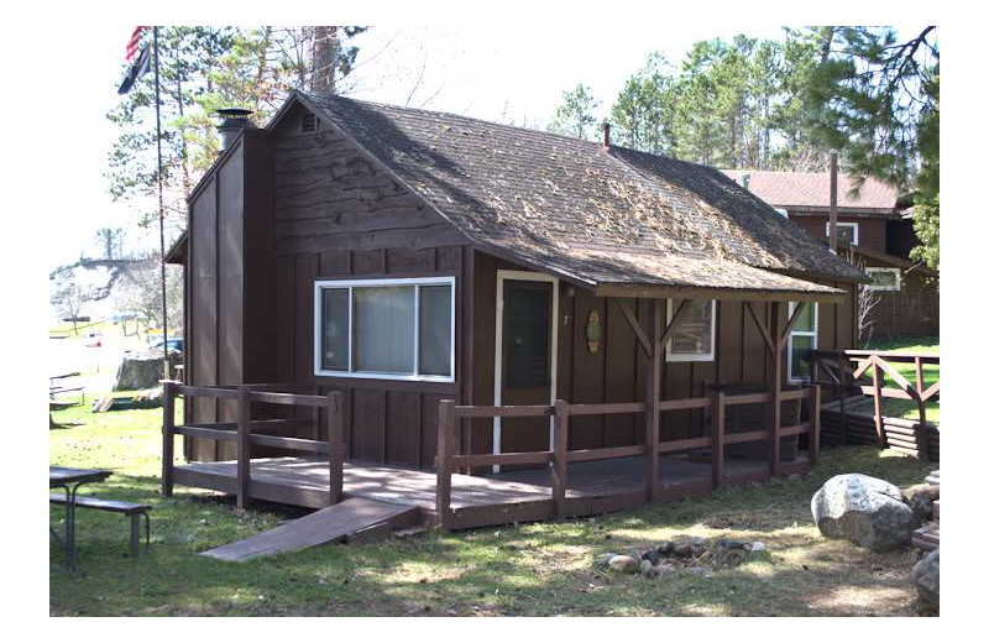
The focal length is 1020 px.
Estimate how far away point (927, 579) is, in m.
6.215
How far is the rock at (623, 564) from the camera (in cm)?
752.0
